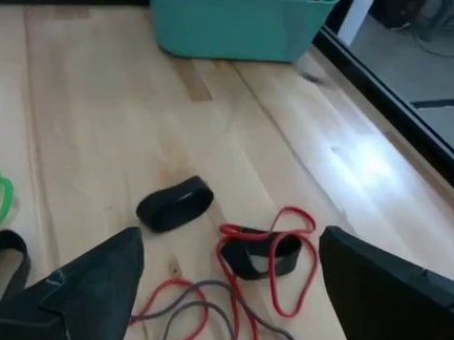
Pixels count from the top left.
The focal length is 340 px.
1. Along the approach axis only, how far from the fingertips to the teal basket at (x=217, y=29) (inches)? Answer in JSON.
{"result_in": 11.3}
